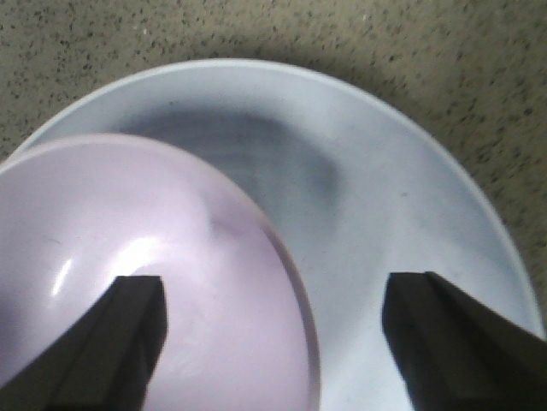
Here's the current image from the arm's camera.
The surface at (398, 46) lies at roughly 183 millimeters from the camera.
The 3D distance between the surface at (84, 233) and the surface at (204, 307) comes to 55 millimeters.
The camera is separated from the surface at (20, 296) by 158 millimeters.
